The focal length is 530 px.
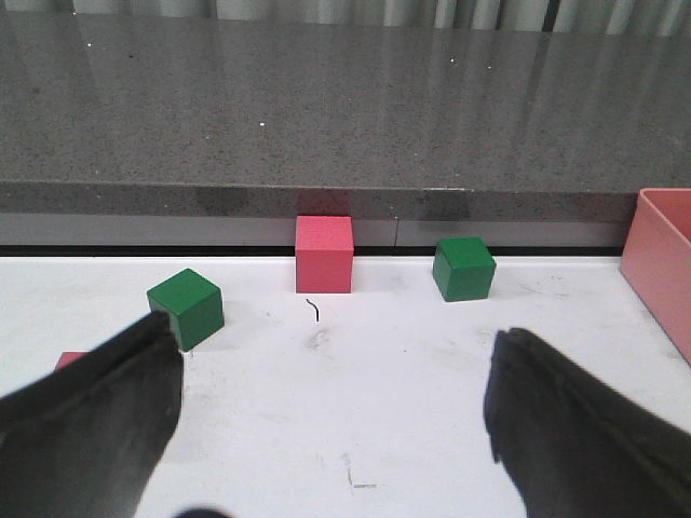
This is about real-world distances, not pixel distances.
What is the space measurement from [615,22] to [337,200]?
88.6cm

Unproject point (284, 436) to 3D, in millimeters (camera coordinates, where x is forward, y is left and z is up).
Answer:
(435, 51, -165)

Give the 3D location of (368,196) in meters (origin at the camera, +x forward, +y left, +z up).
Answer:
(0.579, -0.024, 0.042)

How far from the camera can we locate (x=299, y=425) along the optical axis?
443mm

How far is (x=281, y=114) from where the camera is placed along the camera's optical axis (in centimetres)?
71.3

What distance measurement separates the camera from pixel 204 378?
478mm

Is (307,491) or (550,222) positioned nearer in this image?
(307,491)

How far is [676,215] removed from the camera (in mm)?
593

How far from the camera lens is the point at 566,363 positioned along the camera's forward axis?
3.63 inches

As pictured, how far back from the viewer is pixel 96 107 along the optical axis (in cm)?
70.4

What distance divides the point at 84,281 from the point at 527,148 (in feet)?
1.773

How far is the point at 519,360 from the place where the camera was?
99 millimetres

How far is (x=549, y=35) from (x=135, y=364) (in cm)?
117.4

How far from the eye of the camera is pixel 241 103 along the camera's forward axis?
0.740 metres

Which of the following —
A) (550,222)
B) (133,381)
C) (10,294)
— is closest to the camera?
(133,381)

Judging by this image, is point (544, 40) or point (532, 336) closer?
point (532, 336)

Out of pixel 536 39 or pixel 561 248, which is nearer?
pixel 561 248

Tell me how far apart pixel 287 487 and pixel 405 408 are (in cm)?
11.9

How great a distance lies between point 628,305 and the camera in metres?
0.578

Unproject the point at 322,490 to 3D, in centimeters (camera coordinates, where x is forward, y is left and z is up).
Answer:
(40.0, 1.8, -19.1)

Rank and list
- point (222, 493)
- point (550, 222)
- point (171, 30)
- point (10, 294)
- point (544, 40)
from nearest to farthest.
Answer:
point (222, 493)
point (10, 294)
point (550, 222)
point (171, 30)
point (544, 40)

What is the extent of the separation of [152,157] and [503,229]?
0.414m

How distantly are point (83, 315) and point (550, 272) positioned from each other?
508 mm
